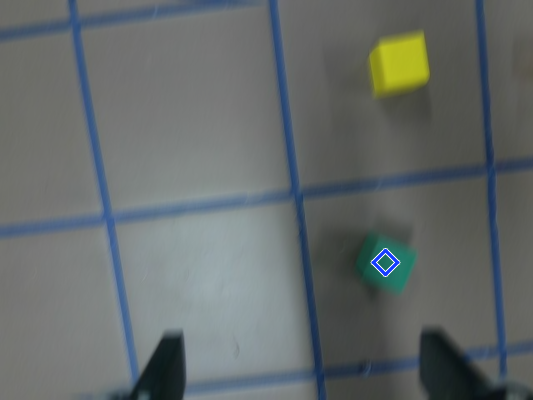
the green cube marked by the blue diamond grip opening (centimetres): 6.3
